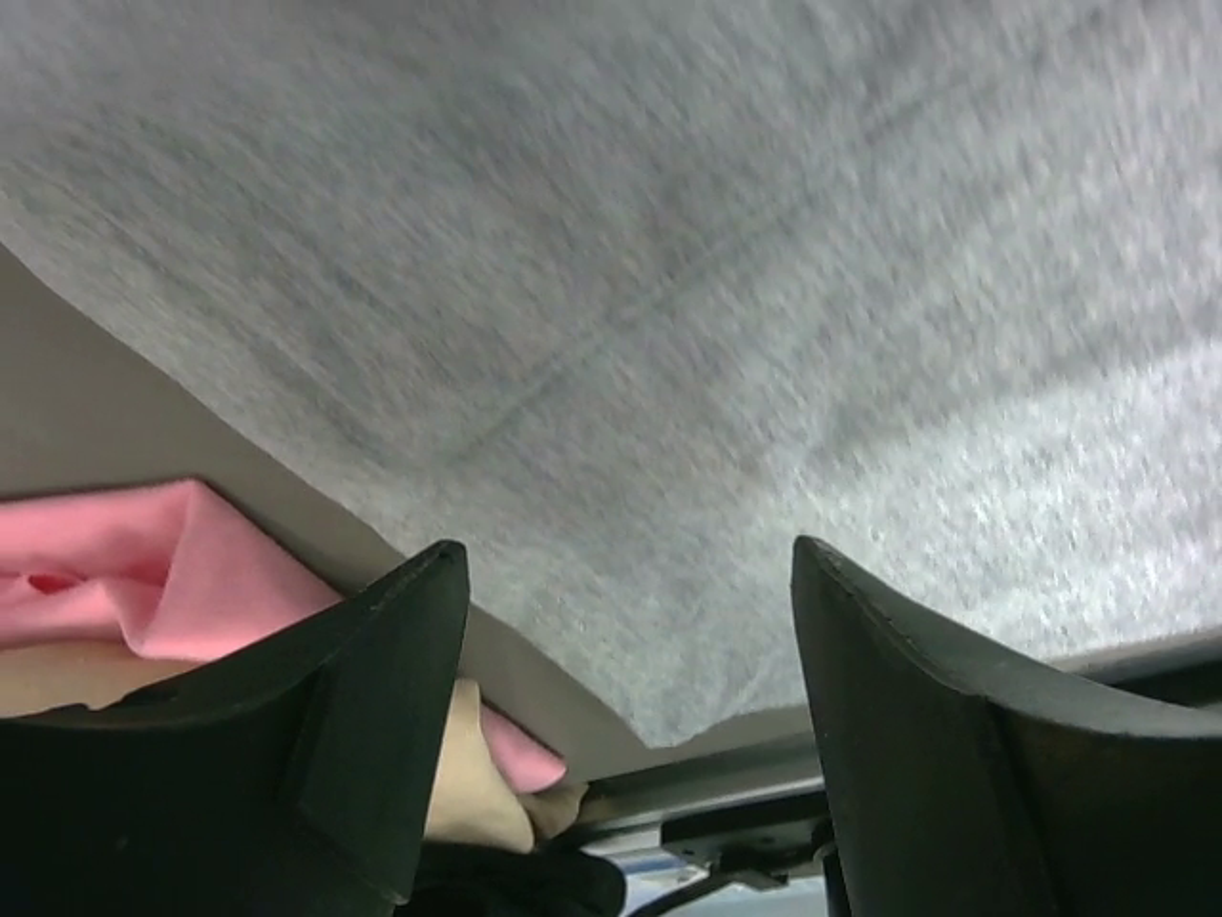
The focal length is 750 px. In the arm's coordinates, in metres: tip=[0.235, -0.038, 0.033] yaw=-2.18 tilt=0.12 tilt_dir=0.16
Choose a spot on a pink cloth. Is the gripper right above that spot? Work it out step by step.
Pink cloth: pixel (79, 545)
Spot straight below the gripper: (635, 475)
Gap right in the picture ≈ -0.143 m
Gap up in the picture ≈ -0.028 m
Picture right, in the arm's axes = (cos(yaw), sin(yaw)) = (cos(-2.18), sin(-2.18)) = (-0.572, -0.820)
Picture up, in the arm's axes = (-sin(yaw), cos(yaw)) = (0.820, -0.572)
Move = gap right · picture right + gap up · picture up = -0.143 · (-0.572, -0.820) + (-0.028) · (0.820, -0.572) = (0.059, 0.133) m
New position = tip + move = (0.235, -0.038) + (0.059, 0.133) = (0.294, 0.095) m
Length of the move = √(0.059² + 0.133²) = 0.145 m
Lined up (within 0.02 m)? 0.145 ≥ 0.02, so no
